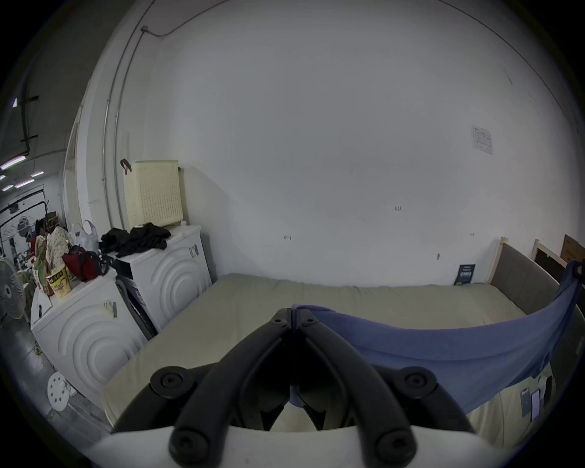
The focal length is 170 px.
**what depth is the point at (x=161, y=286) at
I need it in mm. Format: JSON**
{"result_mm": 739}

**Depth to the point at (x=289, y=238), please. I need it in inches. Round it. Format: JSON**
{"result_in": 42}

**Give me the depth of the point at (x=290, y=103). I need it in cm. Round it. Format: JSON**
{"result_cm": 81}

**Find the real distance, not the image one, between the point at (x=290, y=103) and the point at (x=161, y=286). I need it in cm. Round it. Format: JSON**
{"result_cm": 125}

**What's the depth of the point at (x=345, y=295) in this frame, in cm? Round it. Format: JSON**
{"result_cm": 90}

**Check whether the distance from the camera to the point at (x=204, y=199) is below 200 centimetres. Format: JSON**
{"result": true}

